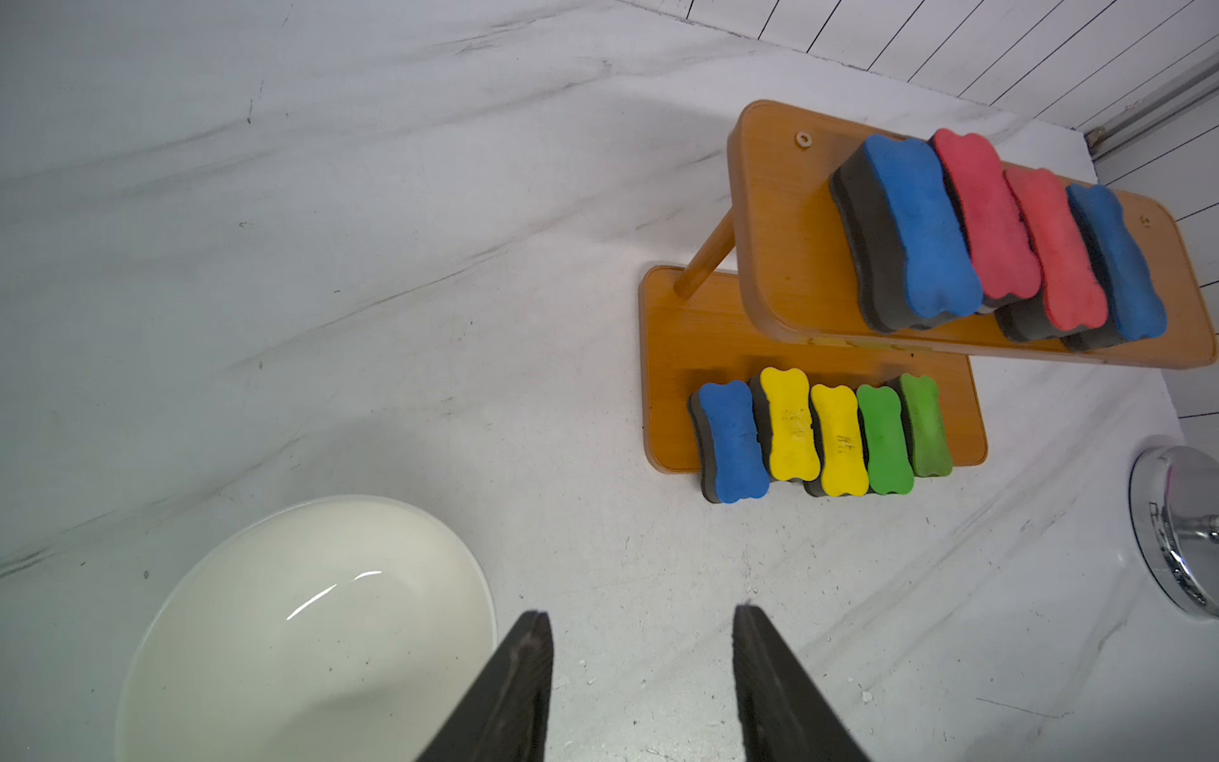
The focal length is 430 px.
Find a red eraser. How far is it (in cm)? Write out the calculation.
Pixel: (1005, 263)
Opposite edges: (962, 135), (1018, 299)
Apparent size = sqrt((1018 - 962)^2 + (299 - 135)^2) = 173 px
Real size: about 6.9 cm
Depth = focal length * real size / apparent size = 430 * 6.9 / 173 = 17.2 cm
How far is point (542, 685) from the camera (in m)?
0.088
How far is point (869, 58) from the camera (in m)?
0.450
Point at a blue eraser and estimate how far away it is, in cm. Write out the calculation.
Pixel: (734, 474)
Opposite edges: (699, 446), (758, 437)
Apparent size = sqrt((758 - 699)^2 + (446 - 437)^2) = 60 px
Real size: about 3.7 cm
Depth = focal length * real size / apparent size = 430 * 3.7 / 60 = 26.5 cm
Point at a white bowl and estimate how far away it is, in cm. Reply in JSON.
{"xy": [319, 644], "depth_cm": 20.9}
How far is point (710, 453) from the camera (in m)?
0.263
